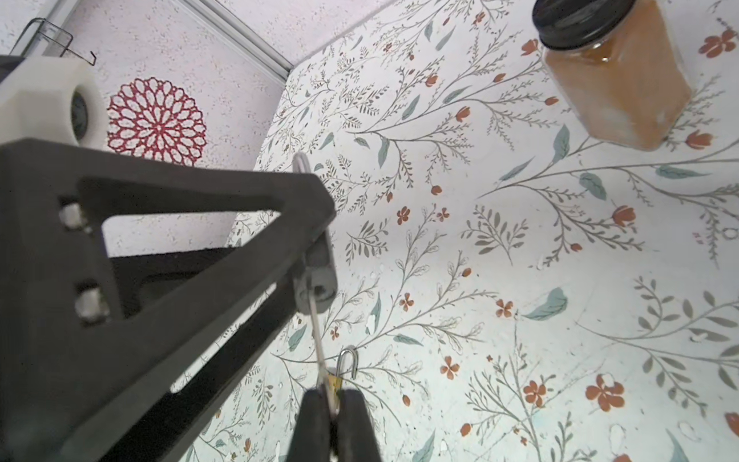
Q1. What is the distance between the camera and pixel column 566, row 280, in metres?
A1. The depth is 0.250m.

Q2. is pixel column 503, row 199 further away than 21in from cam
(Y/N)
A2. N

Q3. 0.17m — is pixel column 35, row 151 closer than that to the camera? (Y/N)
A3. Y

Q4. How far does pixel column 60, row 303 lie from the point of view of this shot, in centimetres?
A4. Looks like 6.7cm.

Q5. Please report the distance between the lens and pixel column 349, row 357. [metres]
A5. Somewhere near 0.353m.

